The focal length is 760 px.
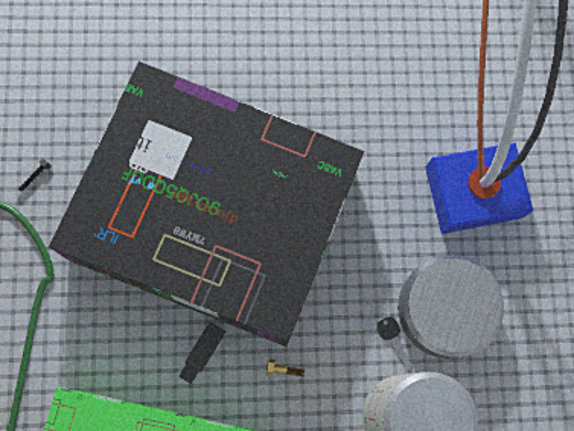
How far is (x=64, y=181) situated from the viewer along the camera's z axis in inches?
26.06

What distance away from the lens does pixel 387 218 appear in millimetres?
662

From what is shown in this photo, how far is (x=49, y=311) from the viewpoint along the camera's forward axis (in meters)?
0.64

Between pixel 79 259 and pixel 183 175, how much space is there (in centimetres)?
10.1

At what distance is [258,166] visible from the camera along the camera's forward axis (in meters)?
0.60

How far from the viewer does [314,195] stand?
0.60 meters

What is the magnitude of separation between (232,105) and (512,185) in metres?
0.25

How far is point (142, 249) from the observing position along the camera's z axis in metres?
0.59

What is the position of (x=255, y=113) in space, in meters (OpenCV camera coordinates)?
(-0.026, -0.082, 0.616)

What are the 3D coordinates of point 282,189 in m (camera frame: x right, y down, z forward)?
(-0.003, -0.021, 0.602)

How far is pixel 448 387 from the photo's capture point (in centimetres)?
51.1

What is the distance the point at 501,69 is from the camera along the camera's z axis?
69.8 cm

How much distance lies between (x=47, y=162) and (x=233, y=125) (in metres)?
0.17

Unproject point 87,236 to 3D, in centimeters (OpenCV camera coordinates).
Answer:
(-15.2, 1.6, 58.9)

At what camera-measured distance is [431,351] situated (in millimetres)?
607
